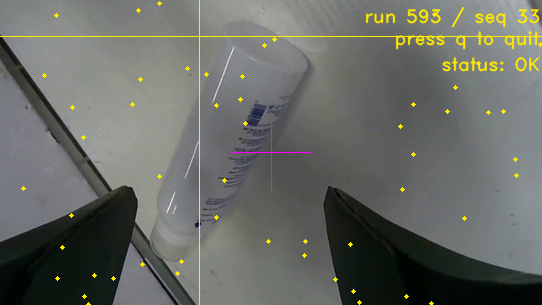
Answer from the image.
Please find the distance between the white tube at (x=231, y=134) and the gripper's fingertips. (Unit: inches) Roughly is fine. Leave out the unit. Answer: 2
